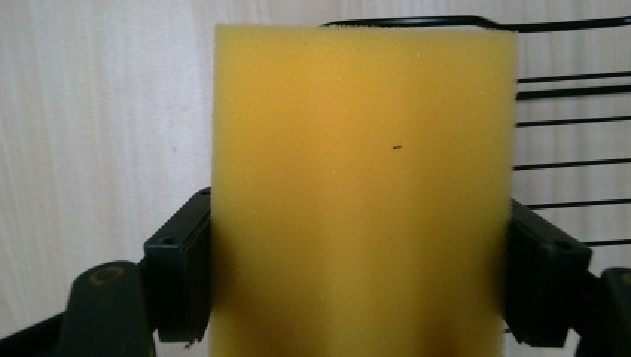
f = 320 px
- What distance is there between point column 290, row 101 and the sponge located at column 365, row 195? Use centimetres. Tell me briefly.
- Roughly 2.4 cm.
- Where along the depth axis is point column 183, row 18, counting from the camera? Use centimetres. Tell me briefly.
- Close to 16.6 cm.
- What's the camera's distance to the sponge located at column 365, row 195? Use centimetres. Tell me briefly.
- Depth: 6.6 cm.
